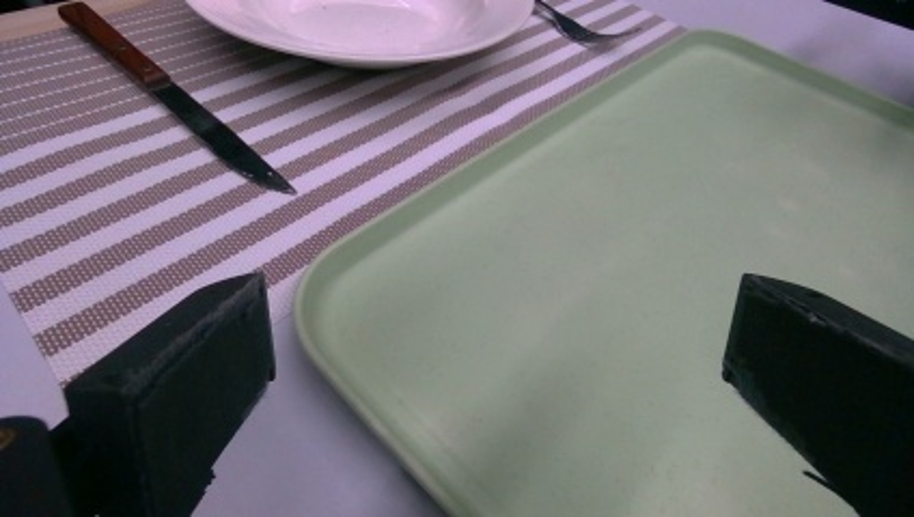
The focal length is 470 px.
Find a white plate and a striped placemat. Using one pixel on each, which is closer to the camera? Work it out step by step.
White plate: pixel (350, 33), depth ≈ 29.2 cm
Striped placemat: pixel (134, 222), depth ≈ 19.1 cm
Comparison: 19.1 < 29.2
Closer: striped placemat
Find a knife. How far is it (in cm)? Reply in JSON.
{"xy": [220, 138], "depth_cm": 22.4}
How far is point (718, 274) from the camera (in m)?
0.206
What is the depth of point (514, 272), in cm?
19.3
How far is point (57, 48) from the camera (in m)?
0.259
